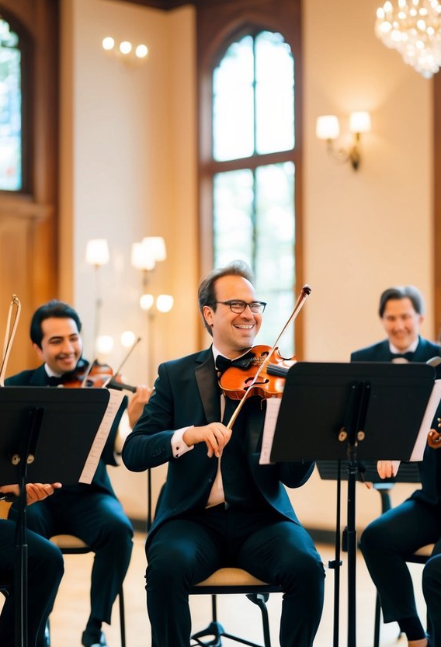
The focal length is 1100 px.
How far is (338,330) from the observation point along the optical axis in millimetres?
6993

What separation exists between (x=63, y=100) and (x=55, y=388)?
5164 millimetres

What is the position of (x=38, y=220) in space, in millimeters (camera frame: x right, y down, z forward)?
(-1255, -710, 7682)

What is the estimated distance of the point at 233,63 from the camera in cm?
788

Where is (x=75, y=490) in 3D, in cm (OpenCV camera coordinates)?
(-55, 63, 415)

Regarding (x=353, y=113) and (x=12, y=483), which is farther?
(x=353, y=113)

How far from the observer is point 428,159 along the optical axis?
259 inches

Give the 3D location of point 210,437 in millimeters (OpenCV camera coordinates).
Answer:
(-30, 327, 3147)

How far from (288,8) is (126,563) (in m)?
4.56

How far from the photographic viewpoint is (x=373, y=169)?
683 centimetres

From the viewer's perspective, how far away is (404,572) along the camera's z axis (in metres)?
3.71

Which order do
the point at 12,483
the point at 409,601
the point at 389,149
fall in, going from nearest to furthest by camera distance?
the point at 12,483 → the point at 409,601 → the point at 389,149

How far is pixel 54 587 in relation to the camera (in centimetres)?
342

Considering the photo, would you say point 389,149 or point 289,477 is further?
point 389,149

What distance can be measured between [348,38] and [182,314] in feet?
7.45

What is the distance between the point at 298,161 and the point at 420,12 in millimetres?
1799

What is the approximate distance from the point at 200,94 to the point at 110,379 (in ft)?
13.4

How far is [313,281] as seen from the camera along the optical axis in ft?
23.4

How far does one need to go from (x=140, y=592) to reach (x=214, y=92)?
398 cm

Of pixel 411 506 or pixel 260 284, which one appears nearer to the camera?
pixel 411 506

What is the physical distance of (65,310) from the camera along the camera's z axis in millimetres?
4327

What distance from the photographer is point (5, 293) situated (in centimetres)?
746

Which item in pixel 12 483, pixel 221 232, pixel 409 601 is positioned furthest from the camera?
pixel 221 232
